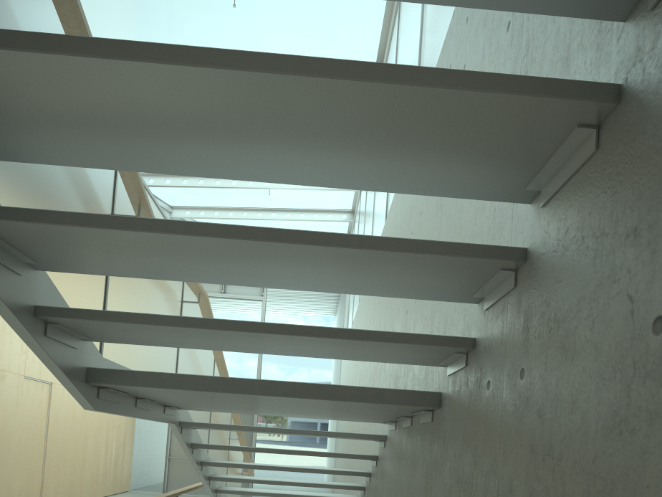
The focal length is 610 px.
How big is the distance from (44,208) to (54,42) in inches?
44.5

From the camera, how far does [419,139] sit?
57.4 inches

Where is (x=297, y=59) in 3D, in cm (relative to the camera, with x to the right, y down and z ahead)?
(-6, -34, 128)

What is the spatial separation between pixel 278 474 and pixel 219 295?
4.47 metres

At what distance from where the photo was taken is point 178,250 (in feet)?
5.94

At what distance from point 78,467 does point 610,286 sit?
11092 mm

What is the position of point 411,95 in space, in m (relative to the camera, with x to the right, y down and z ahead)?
(0.16, -0.28, 1.31)

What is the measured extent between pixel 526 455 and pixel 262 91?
102cm

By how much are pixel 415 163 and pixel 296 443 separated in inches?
513

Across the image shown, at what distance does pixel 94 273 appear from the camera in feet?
6.95

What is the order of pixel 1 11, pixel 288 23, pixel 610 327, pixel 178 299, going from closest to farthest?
pixel 610 327
pixel 1 11
pixel 178 299
pixel 288 23

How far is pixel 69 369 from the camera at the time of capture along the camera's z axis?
2366mm

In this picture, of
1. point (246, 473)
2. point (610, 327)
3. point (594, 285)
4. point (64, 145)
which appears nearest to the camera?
point (610, 327)

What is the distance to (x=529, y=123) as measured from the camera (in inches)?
53.8

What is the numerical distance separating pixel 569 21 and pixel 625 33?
1.17 ft

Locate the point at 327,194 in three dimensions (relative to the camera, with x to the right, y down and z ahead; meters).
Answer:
(-0.06, -1.00, 12.78)

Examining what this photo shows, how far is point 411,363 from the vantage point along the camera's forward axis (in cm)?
251

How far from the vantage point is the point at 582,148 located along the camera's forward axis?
1.41m

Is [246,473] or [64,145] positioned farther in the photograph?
[246,473]

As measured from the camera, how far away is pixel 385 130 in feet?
4.70

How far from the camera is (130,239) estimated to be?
174 centimetres

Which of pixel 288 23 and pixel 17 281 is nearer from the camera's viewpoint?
pixel 17 281

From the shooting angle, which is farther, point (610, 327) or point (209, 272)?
point (209, 272)
